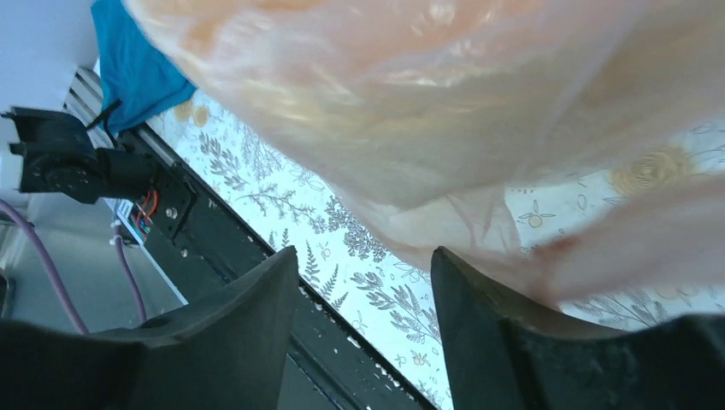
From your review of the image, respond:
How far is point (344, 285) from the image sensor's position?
34.8cm

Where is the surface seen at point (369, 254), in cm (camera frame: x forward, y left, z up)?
(33.8, -0.3, -4.1)

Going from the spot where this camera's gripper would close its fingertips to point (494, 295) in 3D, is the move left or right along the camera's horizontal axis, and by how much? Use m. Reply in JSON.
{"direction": "right", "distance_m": 0.033}

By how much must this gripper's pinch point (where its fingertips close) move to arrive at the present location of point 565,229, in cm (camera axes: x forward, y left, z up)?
(11.5, -14.4, 0.4)

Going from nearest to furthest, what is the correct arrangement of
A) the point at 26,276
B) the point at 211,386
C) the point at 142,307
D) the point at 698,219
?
the point at 211,386 < the point at 698,219 < the point at 142,307 < the point at 26,276

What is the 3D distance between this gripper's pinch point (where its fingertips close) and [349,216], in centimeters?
20.3

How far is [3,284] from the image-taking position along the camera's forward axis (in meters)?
0.682

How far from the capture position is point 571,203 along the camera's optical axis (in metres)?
0.264

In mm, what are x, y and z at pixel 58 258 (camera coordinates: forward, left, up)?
(610, 514, -82)

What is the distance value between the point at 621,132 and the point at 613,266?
0.091 metres

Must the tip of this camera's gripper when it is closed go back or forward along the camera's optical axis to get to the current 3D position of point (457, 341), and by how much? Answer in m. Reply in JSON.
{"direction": "back", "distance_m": 0.046}

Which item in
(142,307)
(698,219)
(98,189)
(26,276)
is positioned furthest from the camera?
(26,276)

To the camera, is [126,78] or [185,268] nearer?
[185,268]

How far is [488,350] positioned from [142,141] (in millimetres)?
567

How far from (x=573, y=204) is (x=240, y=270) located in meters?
0.331

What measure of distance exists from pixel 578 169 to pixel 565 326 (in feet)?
0.760

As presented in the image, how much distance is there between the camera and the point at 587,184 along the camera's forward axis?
10.25 inches

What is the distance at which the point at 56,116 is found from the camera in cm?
39.6

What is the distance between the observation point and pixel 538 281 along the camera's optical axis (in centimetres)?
27.1

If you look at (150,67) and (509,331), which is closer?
(509,331)

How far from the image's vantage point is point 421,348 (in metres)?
0.308

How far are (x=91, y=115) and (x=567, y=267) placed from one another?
0.703m

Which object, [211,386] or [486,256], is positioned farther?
[486,256]

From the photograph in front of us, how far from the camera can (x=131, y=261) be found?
0.509m

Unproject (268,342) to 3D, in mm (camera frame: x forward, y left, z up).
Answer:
(101, 27, -36)

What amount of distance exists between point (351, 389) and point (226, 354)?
0.294m

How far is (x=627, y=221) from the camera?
0.248 metres
